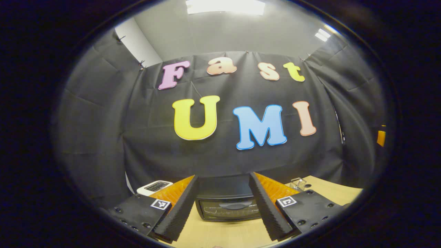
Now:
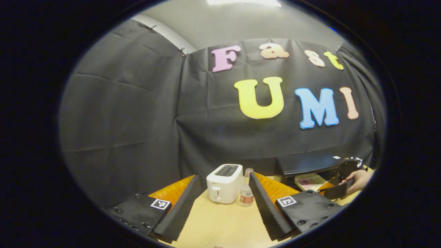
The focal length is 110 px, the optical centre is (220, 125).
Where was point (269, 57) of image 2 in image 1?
[214, 73]
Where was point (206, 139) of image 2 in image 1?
[146, 157]
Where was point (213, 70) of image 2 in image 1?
[159, 87]
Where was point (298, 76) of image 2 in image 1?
[242, 93]
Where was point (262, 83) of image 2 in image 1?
[199, 102]
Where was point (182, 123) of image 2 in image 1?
[127, 139]
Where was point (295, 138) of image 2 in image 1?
[231, 159]
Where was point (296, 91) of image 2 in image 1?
[235, 110]
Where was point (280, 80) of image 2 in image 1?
[218, 99]
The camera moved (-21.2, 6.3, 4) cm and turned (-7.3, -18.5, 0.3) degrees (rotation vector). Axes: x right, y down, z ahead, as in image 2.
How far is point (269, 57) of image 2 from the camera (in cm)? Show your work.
Match in image 1: (214, 73)
Lens distortion: too large to triangulate
Depth ≈ 71.3 cm
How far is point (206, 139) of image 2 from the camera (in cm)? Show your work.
Match in image 1: (146, 157)
Lens distortion: too large to triangulate
Depth ≈ 80.2 cm
